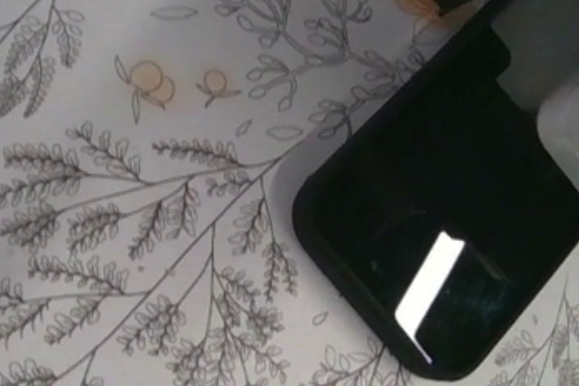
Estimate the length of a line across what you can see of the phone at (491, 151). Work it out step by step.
Real size ≈ 7.6 cm
Edges: (415, 73), (577, 239)
Size in the image = sqrt((577 - 415)^2 + (239 - 73)^2) = 232 px
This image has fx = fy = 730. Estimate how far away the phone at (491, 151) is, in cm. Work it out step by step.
Depth = focal length * real size / size in the image = 730 * 7.6 / 232 = 23.9 cm
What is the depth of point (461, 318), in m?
0.216
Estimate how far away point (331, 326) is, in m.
0.214
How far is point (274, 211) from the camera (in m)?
0.213
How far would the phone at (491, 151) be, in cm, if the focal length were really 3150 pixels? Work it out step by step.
Depth = focal length * real size / size in the image = 3150 * 7.6 / 232 = 103.2 cm
